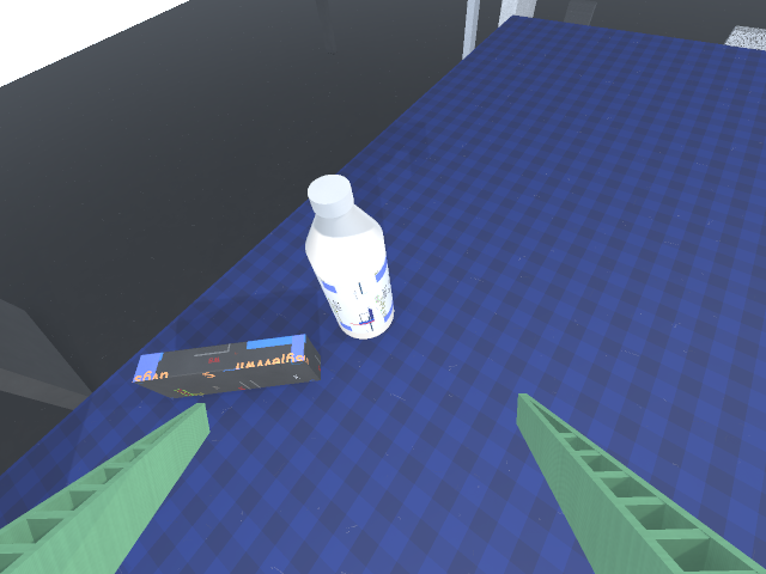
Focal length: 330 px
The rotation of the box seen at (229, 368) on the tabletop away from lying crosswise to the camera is 5 degrees.
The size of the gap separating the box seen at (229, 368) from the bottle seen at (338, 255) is 1.4 in.
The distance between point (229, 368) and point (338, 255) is 5.7 in.
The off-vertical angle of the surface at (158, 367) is 90 degrees.
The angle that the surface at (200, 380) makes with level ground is 90 degrees.
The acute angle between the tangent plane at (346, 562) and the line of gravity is 90 degrees.
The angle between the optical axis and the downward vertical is 33 degrees.
